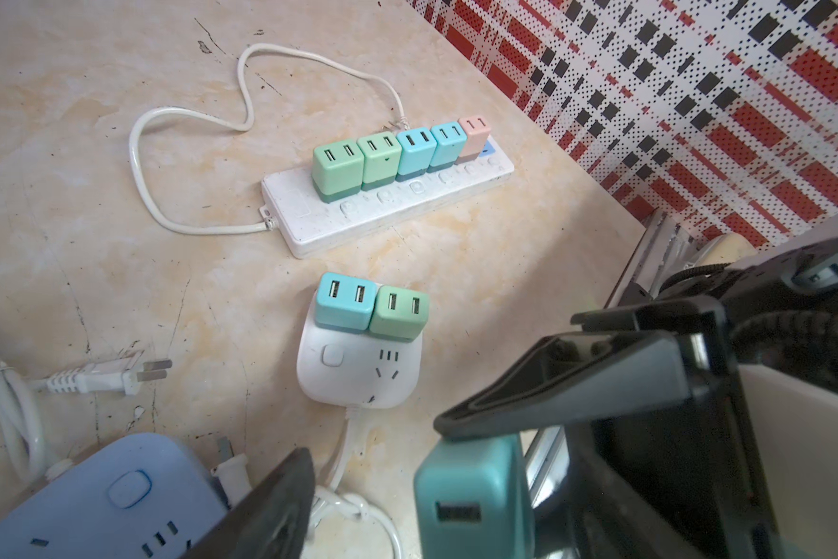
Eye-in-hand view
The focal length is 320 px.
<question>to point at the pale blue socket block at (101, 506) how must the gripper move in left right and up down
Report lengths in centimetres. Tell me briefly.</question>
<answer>18.8 centimeters to the left and 9.6 centimeters down, roughly.</answer>
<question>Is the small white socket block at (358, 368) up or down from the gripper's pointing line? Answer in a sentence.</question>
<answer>In gripper coordinates, the vertical direction toward the small white socket block at (358, 368) is down.</answer>
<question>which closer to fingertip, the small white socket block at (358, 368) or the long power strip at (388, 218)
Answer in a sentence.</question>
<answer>Go with the small white socket block.</answer>
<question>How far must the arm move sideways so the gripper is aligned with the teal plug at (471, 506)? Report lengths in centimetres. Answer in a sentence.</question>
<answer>My estimate is 0.9 centimeters to the right.</answer>
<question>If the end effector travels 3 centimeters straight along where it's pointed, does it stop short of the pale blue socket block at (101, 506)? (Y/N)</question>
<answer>Y</answer>
